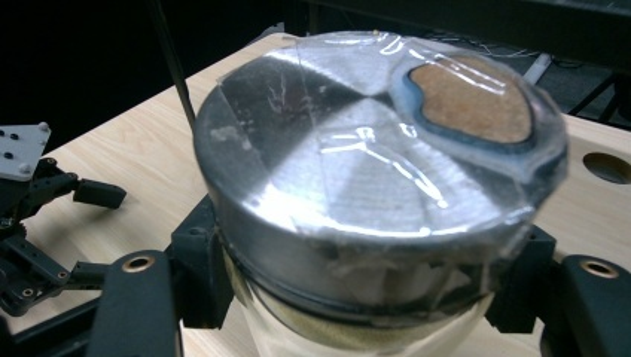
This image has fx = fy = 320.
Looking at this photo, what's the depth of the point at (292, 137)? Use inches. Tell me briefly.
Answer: The point at (292, 137) sits 2.4 in from the camera.
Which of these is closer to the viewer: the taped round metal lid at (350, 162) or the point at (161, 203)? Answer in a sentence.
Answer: Looking at the taped round metal lid at (350, 162) and the point at (161, 203), what sits nearer the lens is the taped round metal lid at (350, 162).
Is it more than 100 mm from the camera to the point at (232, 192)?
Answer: No
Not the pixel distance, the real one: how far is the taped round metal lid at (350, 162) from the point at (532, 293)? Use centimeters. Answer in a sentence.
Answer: Measured point to point, the taped round metal lid at (350, 162) and the point at (532, 293) are 5.6 cm apart.
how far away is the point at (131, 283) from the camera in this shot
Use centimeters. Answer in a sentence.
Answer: The estimated depth of the point at (131, 283) from the camera is 6.1 cm.
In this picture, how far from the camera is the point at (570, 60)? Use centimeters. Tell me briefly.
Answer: The point at (570, 60) sits 10.4 cm from the camera.
